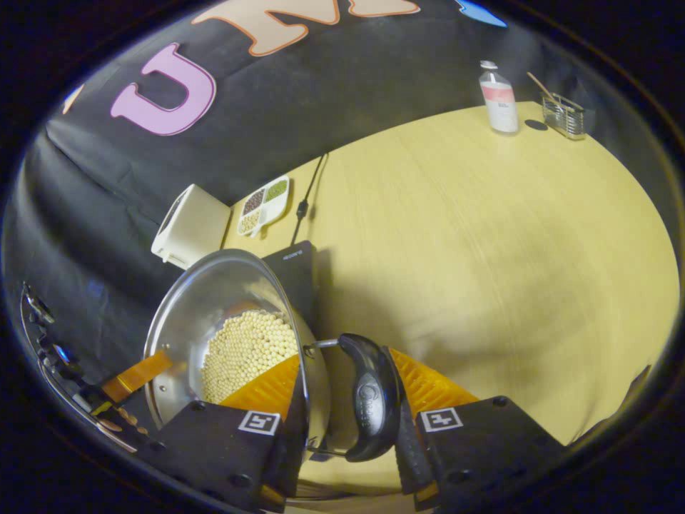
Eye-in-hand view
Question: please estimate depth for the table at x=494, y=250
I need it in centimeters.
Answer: 23.8

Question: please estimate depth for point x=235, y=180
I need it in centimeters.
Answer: 55.2

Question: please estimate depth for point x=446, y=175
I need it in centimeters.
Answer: 32.9

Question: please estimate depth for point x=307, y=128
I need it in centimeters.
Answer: 44.8

